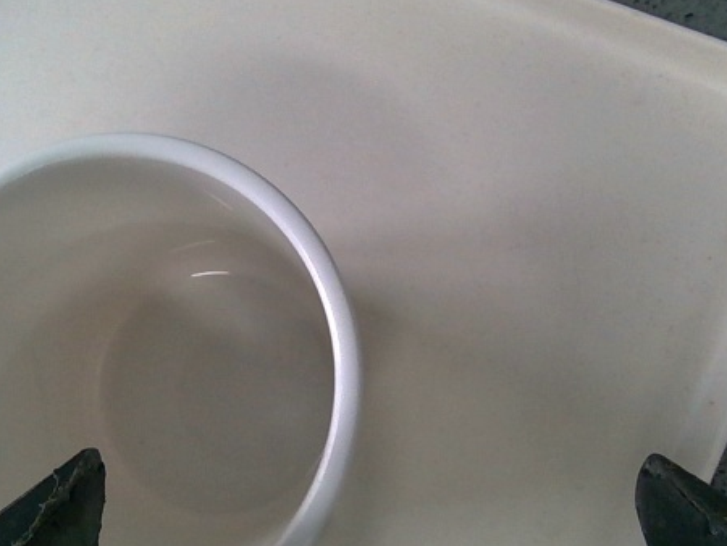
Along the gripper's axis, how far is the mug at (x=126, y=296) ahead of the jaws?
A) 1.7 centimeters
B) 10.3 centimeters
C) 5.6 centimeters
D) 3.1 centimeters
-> B
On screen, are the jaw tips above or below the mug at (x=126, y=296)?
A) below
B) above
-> A
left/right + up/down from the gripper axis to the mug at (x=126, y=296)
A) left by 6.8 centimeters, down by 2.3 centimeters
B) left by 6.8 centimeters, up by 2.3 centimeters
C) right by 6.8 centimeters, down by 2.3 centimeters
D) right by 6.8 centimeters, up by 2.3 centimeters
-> A
